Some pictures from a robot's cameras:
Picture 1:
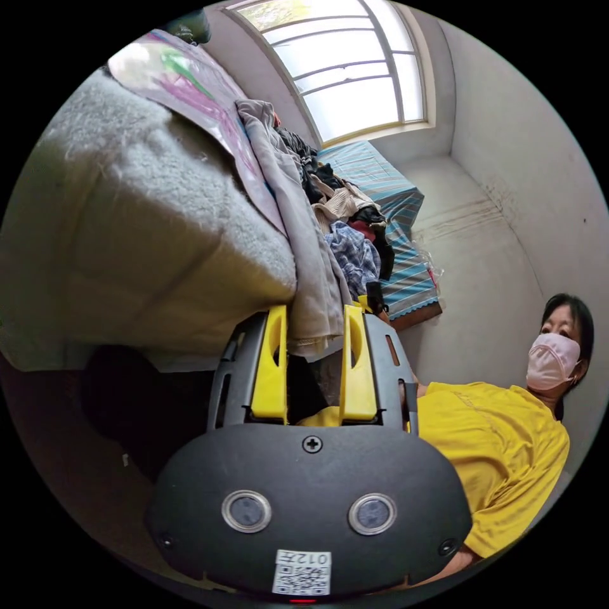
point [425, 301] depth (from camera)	37.3 in
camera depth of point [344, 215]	31.1 in
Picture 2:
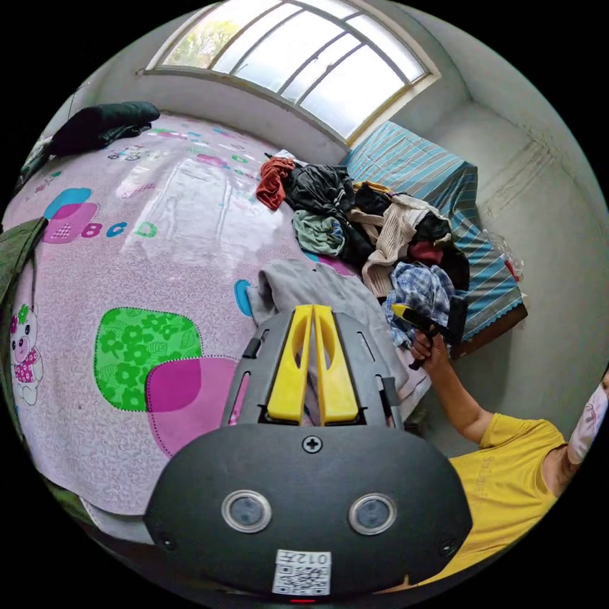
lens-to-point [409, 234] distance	25.4 in
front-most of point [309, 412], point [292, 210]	Point [309, 412]
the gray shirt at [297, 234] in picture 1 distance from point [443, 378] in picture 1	64.7 in
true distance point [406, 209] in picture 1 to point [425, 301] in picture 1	29.1 in
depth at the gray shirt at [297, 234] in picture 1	6.7 in
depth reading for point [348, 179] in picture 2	28.9 in
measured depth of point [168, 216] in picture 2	10.2 in
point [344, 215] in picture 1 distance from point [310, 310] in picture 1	31.3 in
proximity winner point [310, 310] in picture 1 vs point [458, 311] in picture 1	Point [310, 310] in picture 1
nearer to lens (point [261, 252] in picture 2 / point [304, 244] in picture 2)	Point [261, 252] in picture 2
